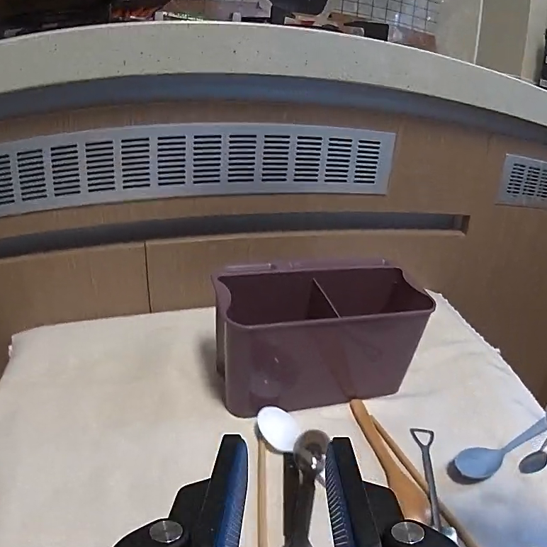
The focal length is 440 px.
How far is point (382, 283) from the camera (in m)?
0.431
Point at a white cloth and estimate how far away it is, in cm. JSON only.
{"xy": [106, 414], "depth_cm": 37.0}
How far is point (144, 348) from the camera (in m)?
0.450
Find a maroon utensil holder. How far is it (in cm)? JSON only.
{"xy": [319, 331], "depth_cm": 34.4}
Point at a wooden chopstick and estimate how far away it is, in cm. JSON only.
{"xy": [421, 481], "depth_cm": 34.0}
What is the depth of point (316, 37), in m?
0.362
